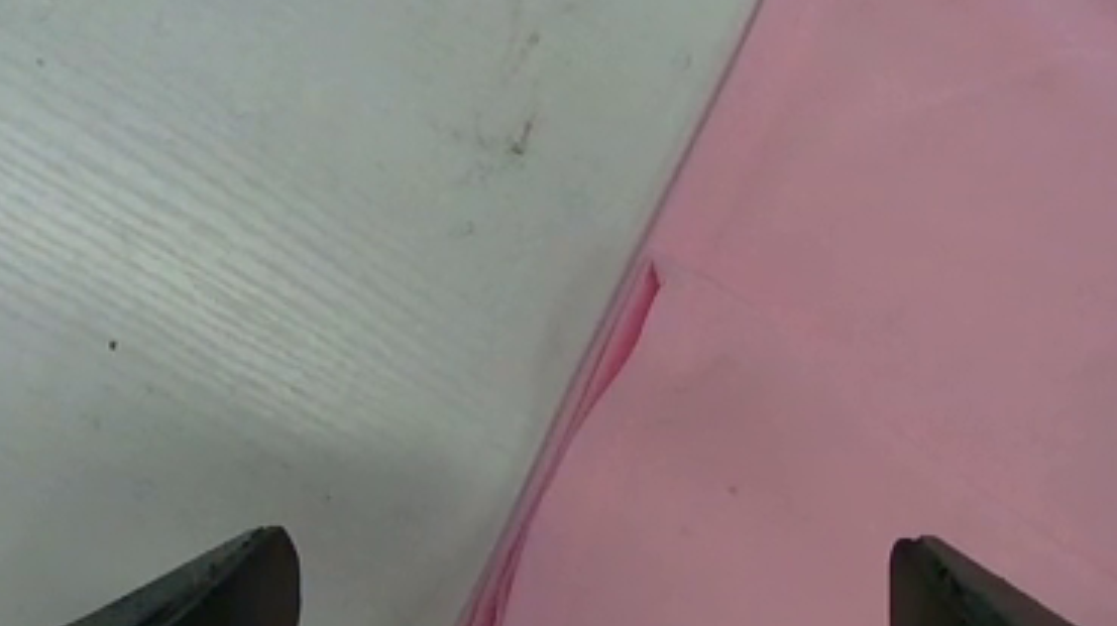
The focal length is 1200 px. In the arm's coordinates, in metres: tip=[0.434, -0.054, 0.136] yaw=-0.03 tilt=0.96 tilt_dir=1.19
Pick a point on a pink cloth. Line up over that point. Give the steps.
Pink cloth: pixel (1060, 261)
Spot straight below the gripper: (373, 494)
Gap right in the image ≈ 0.191 m
Gap up in the image ≈ 0.062 m
Image right, in the arm's axes = (cos(yaw), sin(yaw)) = (cos(-0.03), sin(-0.03)) = (1.000, -0.030)
Image up, in the arm's axes = (-sin(yaw), cos(yaw)) = (0.030, 1.000)
Move = gap right · image right + gap up · image up = 0.191 · (1.000, -0.030) + 0.062 · (0.030, 1.000) = (0.193, 0.056) m
Goal = tip + move = (0.434, -0.054) + (0.193, 0.056) = (0.627, 0.002) m
Length of the move = √(0.193² + 0.056²) = 0.201 m
Lined up before moving (within 0.02 m)? 0.201 ≥ 0.02, so no
